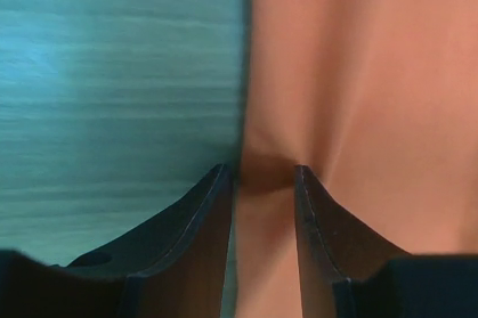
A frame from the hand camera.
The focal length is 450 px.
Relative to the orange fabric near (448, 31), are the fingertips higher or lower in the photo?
lower
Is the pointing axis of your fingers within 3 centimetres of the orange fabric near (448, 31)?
no
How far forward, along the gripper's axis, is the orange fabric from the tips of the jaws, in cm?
~4.1 centimetres
